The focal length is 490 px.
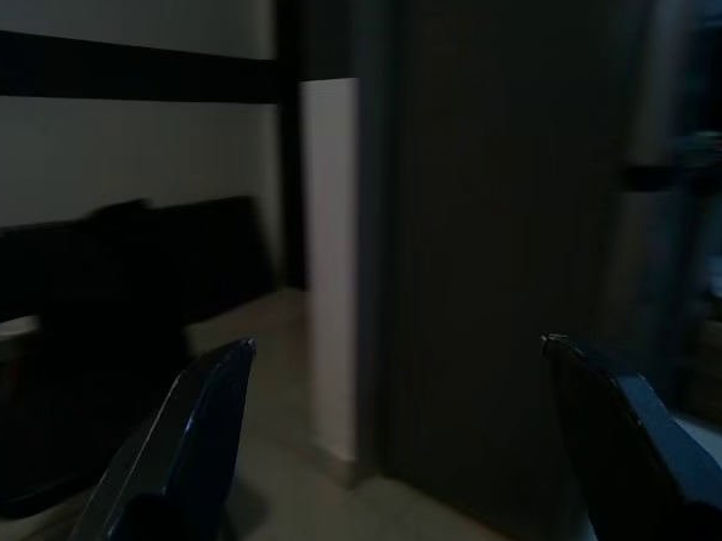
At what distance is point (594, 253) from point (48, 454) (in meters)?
1.027

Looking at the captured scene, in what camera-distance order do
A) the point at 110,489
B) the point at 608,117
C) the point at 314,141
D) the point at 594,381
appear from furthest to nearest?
the point at 314,141 → the point at 608,117 → the point at 594,381 → the point at 110,489

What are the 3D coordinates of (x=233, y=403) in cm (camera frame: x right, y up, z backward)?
(-2.4, -2.5, -9.3)

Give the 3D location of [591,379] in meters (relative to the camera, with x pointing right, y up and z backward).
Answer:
(0.041, -0.019, -0.089)

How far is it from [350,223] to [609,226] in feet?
1.649

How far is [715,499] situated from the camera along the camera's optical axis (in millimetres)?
63

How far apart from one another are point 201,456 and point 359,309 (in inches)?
42.99

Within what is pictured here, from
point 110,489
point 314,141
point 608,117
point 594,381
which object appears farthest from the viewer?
point 314,141

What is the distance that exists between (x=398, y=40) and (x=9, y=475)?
1.050 meters

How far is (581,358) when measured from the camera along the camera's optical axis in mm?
95

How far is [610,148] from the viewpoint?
0.852 m

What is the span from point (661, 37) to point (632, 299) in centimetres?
43.5

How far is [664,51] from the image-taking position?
81.2cm

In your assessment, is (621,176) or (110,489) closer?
(110,489)

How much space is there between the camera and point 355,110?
1.001 metres

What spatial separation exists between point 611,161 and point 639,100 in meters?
0.104

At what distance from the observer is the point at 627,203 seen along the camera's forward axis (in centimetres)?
85.1

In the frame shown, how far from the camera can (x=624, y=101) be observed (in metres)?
0.835

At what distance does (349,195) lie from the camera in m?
1.055

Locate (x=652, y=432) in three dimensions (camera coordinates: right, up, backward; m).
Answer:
(0.042, -0.023, -0.073)

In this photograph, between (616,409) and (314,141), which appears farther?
(314,141)

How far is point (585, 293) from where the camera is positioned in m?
0.913
